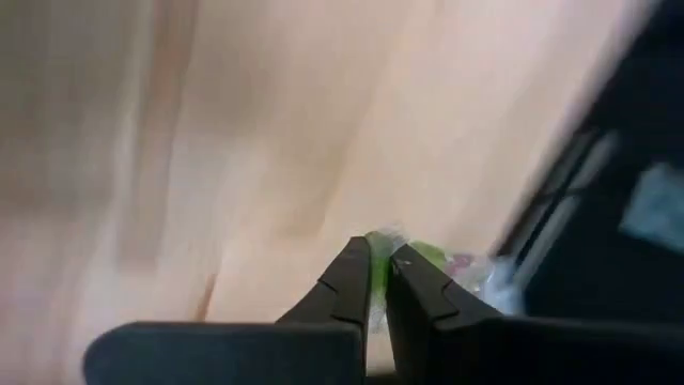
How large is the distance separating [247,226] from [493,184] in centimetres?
14.5

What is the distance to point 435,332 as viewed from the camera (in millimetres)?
59

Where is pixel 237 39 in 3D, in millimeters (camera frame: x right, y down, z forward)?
(-37, -54, 120)

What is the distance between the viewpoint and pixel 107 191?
128 mm

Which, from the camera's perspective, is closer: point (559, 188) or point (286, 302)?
point (286, 302)

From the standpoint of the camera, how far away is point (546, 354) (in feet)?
0.116

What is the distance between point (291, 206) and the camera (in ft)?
0.532

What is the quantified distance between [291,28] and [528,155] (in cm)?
15.8

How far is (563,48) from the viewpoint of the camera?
0.176 metres

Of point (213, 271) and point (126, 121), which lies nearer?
point (126, 121)

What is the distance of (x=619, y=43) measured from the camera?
0.189 meters

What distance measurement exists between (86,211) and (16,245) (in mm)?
26

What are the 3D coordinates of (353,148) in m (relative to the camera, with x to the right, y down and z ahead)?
(0.004, -0.022, 0.159)

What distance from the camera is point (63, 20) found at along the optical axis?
0.330 ft

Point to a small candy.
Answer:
[438,256]

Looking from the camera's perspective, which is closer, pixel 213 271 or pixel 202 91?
pixel 202 91

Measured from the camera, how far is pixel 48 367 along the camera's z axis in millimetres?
155

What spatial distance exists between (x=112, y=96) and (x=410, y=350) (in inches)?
4.71
